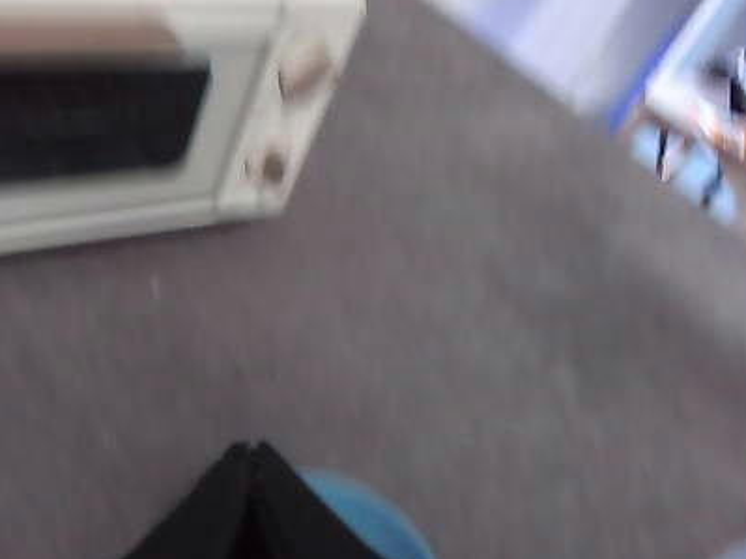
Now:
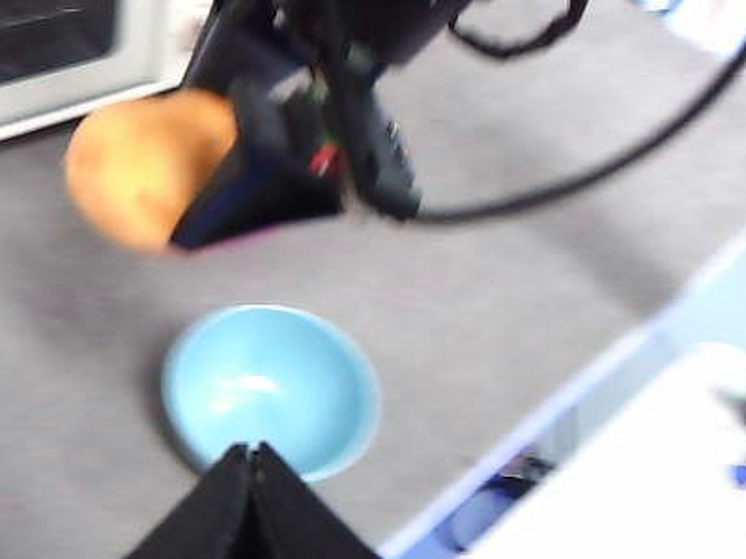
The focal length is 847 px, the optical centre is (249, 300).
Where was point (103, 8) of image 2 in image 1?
[175, 119]
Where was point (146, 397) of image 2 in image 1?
out of view
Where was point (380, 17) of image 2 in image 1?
moved
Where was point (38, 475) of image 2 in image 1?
out of view
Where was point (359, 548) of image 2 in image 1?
on the gripper
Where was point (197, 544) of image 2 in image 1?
on the gripper
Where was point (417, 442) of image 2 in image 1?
out of view
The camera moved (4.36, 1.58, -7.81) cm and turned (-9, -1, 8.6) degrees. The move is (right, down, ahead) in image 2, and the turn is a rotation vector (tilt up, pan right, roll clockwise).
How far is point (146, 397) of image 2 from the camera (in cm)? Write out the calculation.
In image 1: out of view, so can't triangulate
Estimated depth ≈ 52.8 cm
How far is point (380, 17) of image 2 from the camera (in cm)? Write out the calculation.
In image 1: it moved, so can't triangulate
Estimated depth ≈ 31.6 cm
